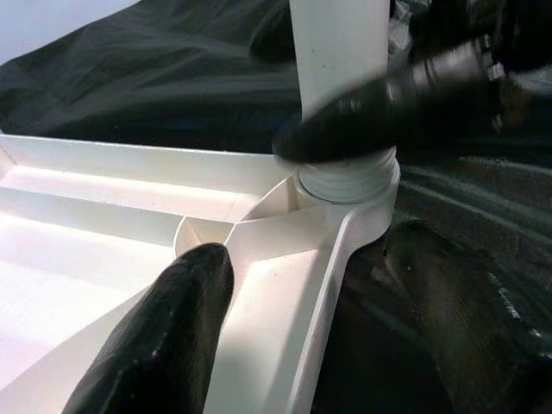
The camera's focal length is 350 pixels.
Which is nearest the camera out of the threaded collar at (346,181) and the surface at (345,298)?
threaded collar at (346,181)
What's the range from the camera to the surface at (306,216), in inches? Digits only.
6.7
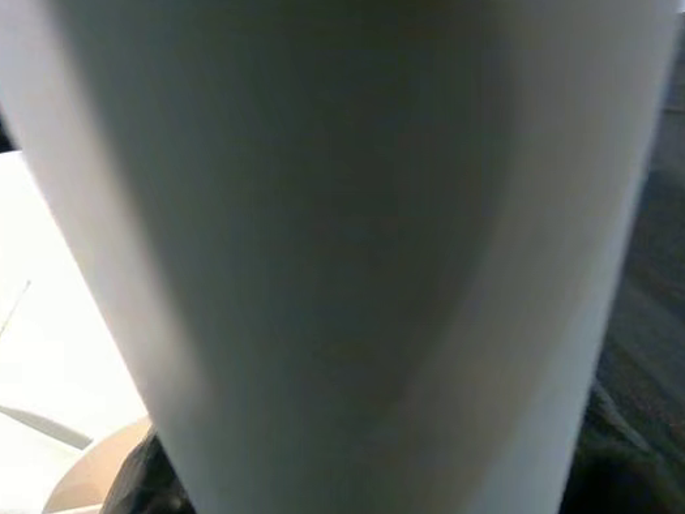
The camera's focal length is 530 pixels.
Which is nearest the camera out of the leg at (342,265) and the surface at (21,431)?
leg at (342,265)
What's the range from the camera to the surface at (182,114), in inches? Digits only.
1.7
